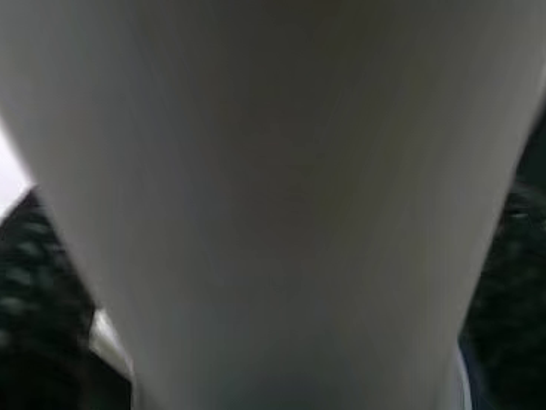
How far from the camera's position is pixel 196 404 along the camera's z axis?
66 millimetres

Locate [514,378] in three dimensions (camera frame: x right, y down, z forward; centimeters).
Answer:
(2.6, 1.9, 7.1)

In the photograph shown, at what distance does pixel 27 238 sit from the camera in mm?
65

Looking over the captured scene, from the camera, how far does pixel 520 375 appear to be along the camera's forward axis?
7.1cm

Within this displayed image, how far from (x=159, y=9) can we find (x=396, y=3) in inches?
0.69

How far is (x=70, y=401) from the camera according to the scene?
0.063m

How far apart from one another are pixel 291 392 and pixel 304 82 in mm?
32

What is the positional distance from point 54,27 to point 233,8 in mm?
15

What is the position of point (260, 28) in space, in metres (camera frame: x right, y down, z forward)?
(-0.001, -0.013, 0.044)

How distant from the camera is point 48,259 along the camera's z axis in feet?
0.213

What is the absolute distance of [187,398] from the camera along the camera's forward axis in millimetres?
66

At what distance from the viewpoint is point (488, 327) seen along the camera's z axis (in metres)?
0.075

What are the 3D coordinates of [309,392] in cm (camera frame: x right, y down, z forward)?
(0.3, 1.9, 6.3)

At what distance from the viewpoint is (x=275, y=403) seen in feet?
0.207

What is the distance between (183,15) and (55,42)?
0.012 m

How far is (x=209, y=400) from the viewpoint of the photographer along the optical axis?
6.4 centimetres
